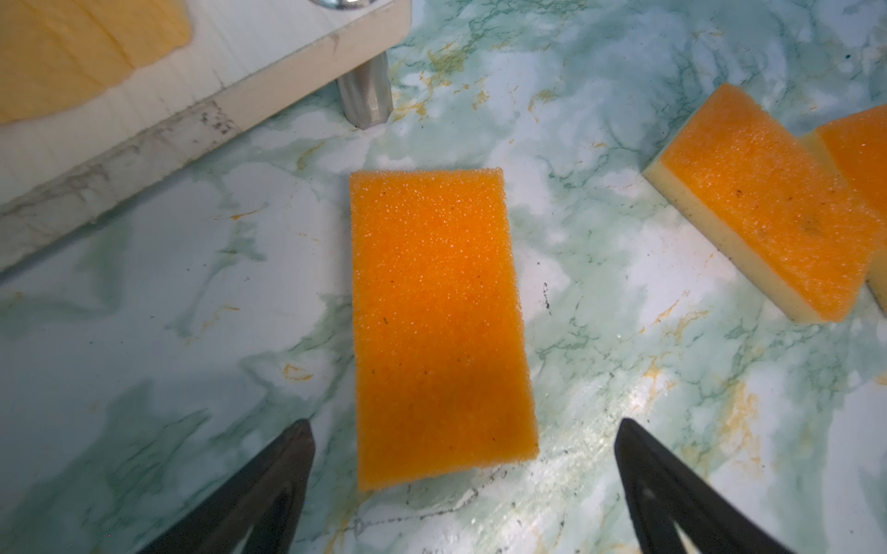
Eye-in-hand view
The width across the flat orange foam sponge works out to 7.0 cm.
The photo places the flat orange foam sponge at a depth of 12.9 cm.
